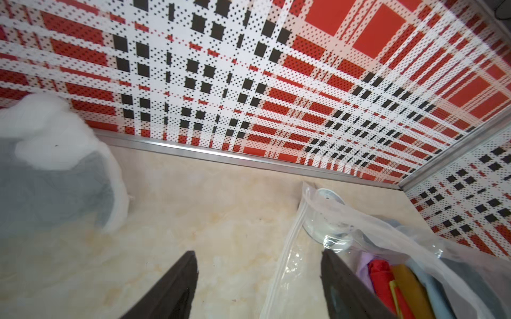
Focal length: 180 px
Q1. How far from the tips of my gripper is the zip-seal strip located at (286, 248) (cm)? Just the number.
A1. 29

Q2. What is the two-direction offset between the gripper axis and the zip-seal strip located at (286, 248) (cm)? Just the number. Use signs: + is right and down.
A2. 6, 22

